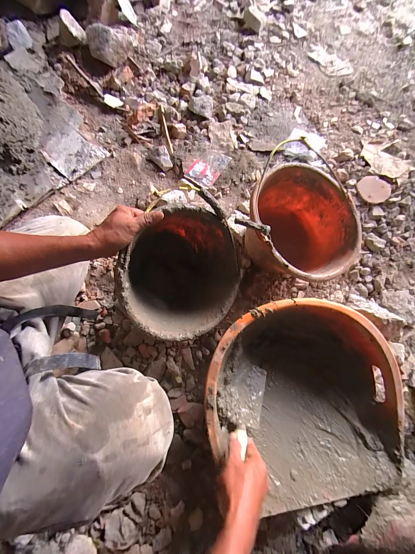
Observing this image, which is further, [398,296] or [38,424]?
[398,296]

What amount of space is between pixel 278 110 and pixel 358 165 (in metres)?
0.364

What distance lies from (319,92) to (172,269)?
0.934m

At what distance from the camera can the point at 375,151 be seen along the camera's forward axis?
0.819m

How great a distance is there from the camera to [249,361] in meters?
0.599

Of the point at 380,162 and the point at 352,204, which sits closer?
the point at 352,204

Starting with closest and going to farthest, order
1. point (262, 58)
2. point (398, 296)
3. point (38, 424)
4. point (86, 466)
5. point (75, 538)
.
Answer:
point (86, 466) < point (38, 424) < point (75, 538) < point (398, 296) < point (262, 58)

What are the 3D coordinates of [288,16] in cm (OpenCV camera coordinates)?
(33.8, -109.1, 100.6)

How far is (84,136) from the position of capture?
81.6 cm

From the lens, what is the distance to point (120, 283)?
1.459 feet

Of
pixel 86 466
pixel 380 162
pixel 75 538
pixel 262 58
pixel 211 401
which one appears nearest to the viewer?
pixel 86 466

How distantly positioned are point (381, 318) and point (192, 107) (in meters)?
0.923

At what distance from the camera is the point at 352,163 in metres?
0.816

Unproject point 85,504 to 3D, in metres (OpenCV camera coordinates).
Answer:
(-0.134, 0.251, 0.265)

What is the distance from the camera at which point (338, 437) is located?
55.3 cm

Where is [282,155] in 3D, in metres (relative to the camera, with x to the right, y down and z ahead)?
(0.265, -0.431, 0.852)

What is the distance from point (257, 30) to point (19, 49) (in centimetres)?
90.6

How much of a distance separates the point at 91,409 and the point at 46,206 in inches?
27.91

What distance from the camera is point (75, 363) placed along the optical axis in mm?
390

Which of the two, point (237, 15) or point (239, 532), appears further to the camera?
point (237, 15)

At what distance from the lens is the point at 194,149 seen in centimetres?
85.7

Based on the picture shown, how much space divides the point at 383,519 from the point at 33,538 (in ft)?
2.491

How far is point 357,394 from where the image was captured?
56.9 centimetres
